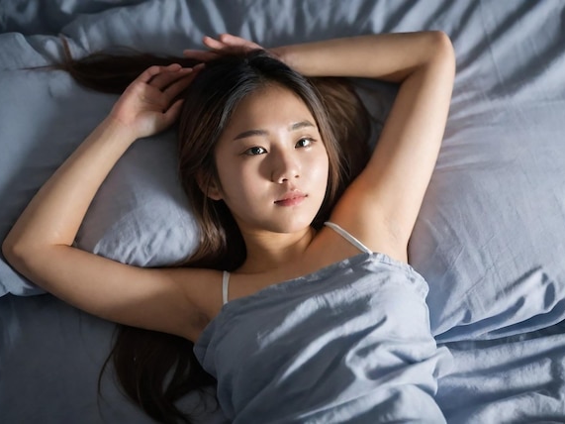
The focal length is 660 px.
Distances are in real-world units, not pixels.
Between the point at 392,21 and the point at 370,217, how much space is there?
18.8 inches

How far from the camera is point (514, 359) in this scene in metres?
1.23

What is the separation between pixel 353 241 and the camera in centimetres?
122

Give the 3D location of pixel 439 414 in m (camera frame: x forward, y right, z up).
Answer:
(1.09, 0.26, -0.34)

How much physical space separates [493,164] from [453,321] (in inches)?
12.3

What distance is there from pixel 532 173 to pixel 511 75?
24 cm

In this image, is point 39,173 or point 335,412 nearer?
point 335,412

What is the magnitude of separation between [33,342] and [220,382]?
1.33 feet

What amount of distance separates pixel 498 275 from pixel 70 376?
83 centimetres

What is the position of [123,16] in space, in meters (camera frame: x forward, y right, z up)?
(1.47, -0.36, 0.44)

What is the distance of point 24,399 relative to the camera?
4.07 feet

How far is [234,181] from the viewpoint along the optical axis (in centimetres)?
120

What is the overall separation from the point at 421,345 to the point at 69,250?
0.67 meters

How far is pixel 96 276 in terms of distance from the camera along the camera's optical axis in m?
1.23

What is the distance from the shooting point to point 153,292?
1.24m

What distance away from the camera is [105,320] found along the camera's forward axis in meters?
1.31

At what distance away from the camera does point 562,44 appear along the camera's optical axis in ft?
4.56

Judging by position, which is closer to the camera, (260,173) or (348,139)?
(260,173)

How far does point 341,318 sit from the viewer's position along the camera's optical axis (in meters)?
1.12

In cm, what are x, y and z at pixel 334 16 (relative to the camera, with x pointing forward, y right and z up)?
(144, 12, 43)

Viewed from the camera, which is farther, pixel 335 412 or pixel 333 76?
pixel 333 76
